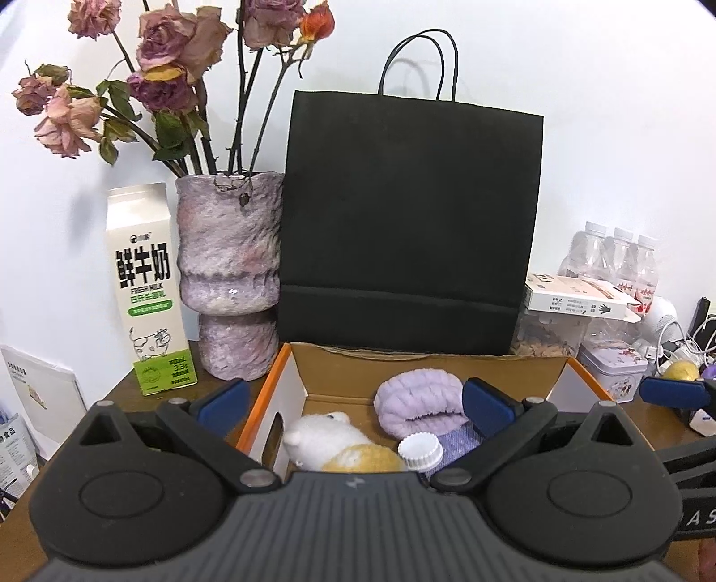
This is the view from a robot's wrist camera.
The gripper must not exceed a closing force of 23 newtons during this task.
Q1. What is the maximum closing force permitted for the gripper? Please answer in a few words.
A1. 23 newtons

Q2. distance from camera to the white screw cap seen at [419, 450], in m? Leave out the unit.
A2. 0.264

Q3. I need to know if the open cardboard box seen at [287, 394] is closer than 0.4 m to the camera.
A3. yes

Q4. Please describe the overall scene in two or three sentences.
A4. A brown tabletop stands against a white wall and holds a vase of dried flowers, a milk carton, a large black paper bag and an open cardboard box containing soft items. Several clear bottles and small containers are gathered on the right. Dark gripper parts with blue pads occupy the foreground.

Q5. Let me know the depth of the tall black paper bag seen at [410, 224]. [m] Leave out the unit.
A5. 0.312

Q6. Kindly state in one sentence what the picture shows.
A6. The picture shows a robotic gripper facing a table with an open box of soft items, a black paper bag, a milk carton and a vase of dried flowers.

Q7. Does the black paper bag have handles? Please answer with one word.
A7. Yes

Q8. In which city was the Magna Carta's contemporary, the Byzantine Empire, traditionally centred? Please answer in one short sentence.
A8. The Byzantine Empire was traditionally centred in Constantinople.

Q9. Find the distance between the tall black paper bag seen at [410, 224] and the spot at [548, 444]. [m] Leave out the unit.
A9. 0.259

